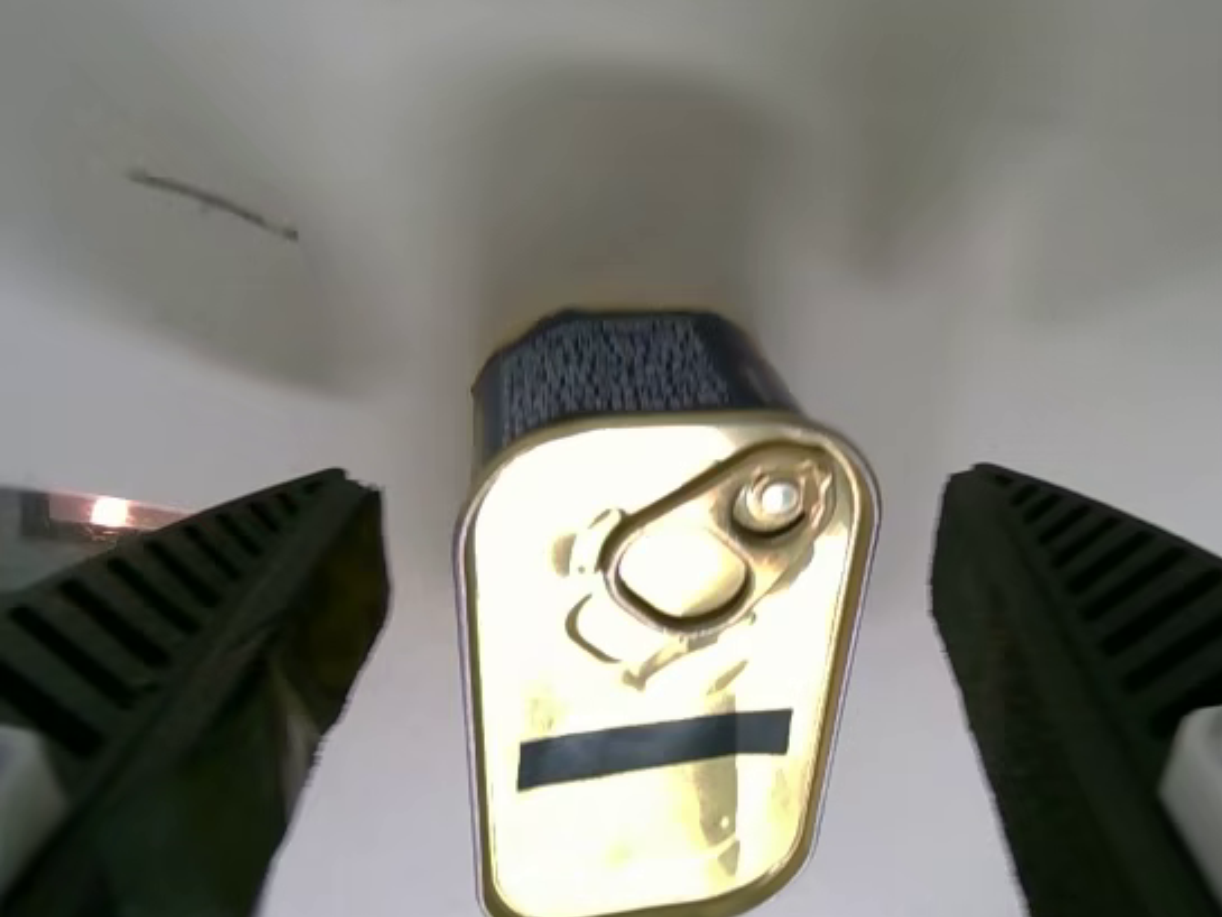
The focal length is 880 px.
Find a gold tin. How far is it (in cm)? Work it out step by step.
Position in the image: (606, 675)
Endpoints: (460, 628), (855, 628)
Span in the image = 855 - 460 = 395 px
Real span ≈ 5.2 cm
Depth = focal length · real span / span in the image = 880 · 5.2 / 395 = 11.6 cm
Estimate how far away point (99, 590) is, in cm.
8.5
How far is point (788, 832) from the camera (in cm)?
13.3
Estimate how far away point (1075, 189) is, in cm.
15.1
